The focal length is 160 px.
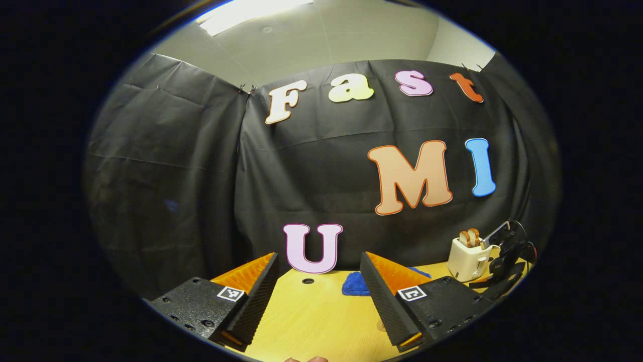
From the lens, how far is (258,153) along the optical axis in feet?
2.61

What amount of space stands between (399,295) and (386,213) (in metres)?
0.65

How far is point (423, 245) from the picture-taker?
597 mm

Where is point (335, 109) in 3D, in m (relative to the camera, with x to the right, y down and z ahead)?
(0.072, -0.416, 0.721)

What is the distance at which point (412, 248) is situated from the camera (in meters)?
0.61

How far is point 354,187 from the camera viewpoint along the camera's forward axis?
2.298 ft

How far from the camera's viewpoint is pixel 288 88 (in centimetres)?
78.1

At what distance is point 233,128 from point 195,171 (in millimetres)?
367

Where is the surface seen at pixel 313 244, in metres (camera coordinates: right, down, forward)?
(-0.035, 0.340, 0.739)

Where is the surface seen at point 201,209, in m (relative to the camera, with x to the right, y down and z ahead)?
(-0.542, 0.135, 0.573)

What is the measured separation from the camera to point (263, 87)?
2.686 feet

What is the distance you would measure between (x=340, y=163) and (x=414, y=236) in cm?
52.4

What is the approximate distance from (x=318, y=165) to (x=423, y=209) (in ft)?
1.76

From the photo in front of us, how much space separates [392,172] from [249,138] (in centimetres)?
75.9

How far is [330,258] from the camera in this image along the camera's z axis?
0.67m

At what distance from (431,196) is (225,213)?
0.98 meters

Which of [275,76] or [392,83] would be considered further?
[275,76]

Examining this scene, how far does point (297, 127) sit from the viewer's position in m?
0.76

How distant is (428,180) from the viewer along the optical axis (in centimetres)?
58.9
